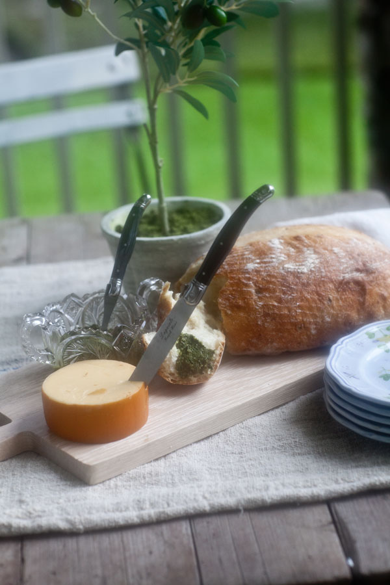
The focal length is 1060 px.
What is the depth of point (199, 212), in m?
1.283
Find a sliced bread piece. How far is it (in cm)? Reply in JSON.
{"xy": [190, 344], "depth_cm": 104.0}
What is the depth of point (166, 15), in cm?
114.3
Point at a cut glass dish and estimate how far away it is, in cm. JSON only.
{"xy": [84, 330], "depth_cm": 108.0}
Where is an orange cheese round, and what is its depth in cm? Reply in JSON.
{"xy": [95, 401], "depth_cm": 95.1}
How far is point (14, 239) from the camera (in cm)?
160.1
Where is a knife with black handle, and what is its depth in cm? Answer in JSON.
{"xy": [196, 288], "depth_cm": 100.1}
